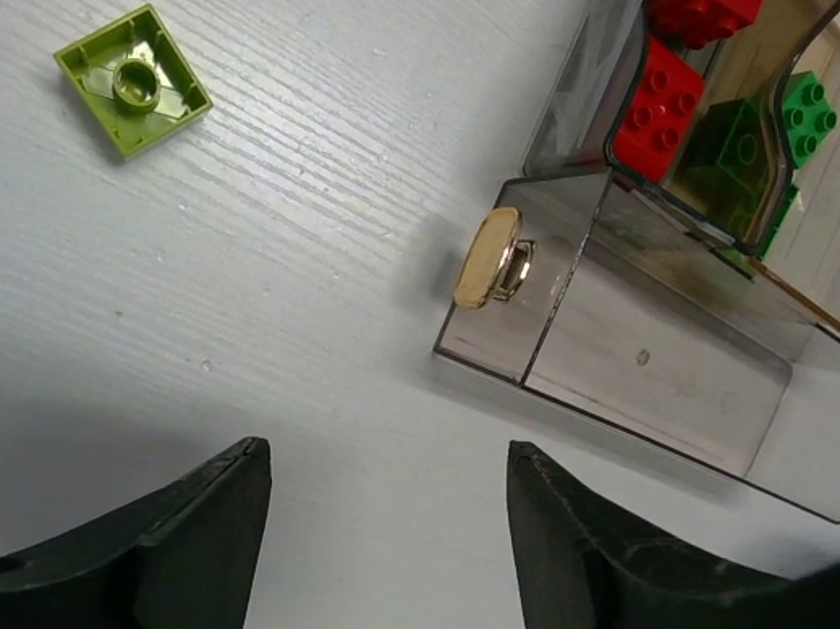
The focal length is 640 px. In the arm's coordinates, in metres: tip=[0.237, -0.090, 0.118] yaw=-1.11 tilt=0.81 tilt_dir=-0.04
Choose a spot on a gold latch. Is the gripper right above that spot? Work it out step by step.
Gold latch: at (489, 259)
Going straight down, the gripper lands at: (270, 378)
Error right in the image: about 0.070 m
Error up in the image: about 0.044 m
Image right, in the arm's axes = (cos(yaw), sin(yaw)) = (cos(-1.11), sin(-1.11)) = (0.445, -0.896)
Image up, in the arm's axes = (-sin(yaw), cos(yaw)) = (0.896, 0.445)
Move = error right * image right + error up * image up = 0.070 * (0.445, -0.896) + 0.044 * (0.896, 0.445) = (0.071, -0.043) m
Target = tip + move = (0.237, -0.090) + (0.071, -0.043) = (0.308, -0.133) m
Length of the move = sqrt(0.071^2 + (-0.043)^2) = 0.083 m
Lined up (within 0.02 m)? 0.083 >= 0.02, so no
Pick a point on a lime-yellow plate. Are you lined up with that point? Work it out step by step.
Lime-yellow plate: at (133, 80)
Going straight down, the gripper lands at: (270, 378)
Error right in the image: about -0.042 m
Error up in the image: about 0.098 m
Image right, in the arm's axes = (cos(yaw), sin(yaw)) = (cos(-1.11), sin(-1.11)) = (0.445, -0.896)
Image up, in the arm's axes = (-sin(yaw), cos(yaw)) = (0.896, 0.445)
Move = error right * image right + error up * image up = -0.042 * (0.445, -0.896) + 0.098 * (0.896, 0.445) = (0.069, 0.081) m
Target = tip + move = (0.237, -0.090) + (0.069, 0.081) = (0.306, -0.009) m
Length of the move = sqrt(0.069^2 + 0.081^2) = 0.106 m
Lined up (within 0.02 m)? 0.106 >= 0.02, so no
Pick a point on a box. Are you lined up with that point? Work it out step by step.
Box: at (664, 385)
Going straight down, the gripper lands at: (270, 378)
Error right in the image: about 0.202 m
Error up in the image: about -0.020 m
Image right, in the arm's axes = (cos(yaw), sin(yaw)) = (cos(-1.11), sin(-1.11)) = (0.445, -0.896)
Image up, in the arm's axes = (-sin(yaw), cos(yaw)) = (0.896, 0.445)
Move = error right * image right + error up * image up = 0.202 * (0.445, -0.896) + (-0.020) * (0.896, 0.445) = (0.072, -0.190) m
Target = tip + move = (0.237, -0.090) + (0.072, -0.190) = (0.309, -0.280) m
Length of the move = sqrt(0.072^2 + (-0.190)^2) = 0.203 m
Lined up (within 0.02 m)? 0.203 >= 0.02, so no
